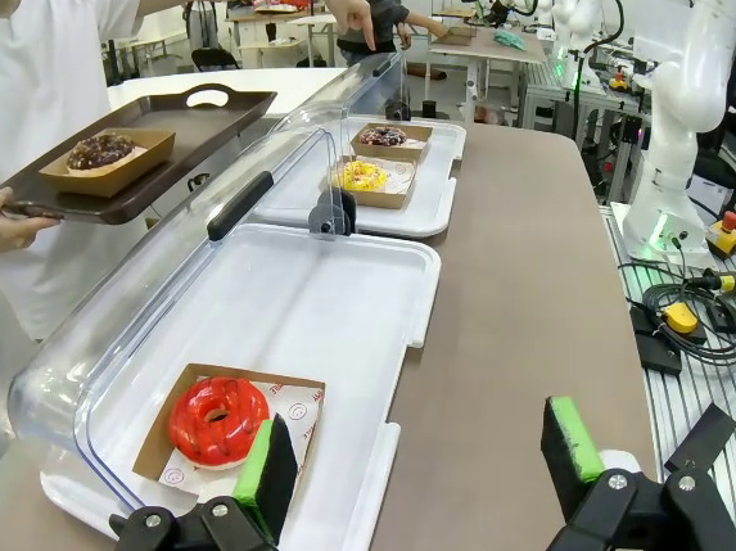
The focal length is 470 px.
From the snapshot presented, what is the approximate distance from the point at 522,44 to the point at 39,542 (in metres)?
2.664

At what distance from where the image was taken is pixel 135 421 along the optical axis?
40.9 cm

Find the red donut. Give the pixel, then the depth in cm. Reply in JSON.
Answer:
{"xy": [219, 419], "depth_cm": 38.5}

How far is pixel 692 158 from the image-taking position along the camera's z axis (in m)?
0.763

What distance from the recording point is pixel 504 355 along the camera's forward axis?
0.482 m

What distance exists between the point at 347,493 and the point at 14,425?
269mm

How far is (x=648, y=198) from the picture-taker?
85.0 cm

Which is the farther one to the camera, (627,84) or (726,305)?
(627,84)

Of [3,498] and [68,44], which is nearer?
[3,498]

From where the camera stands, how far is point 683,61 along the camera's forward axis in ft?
2.149

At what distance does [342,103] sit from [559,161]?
0.529 m

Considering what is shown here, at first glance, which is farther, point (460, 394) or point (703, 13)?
point (703, 13)

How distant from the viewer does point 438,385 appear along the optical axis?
0.451 m

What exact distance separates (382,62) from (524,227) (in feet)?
1.194

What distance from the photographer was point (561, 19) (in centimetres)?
221.0

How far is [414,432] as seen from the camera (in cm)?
40.9

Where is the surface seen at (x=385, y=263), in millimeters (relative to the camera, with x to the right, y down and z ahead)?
(23, -15, 599)

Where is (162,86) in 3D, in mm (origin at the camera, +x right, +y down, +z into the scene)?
(-803, -738, 1597)
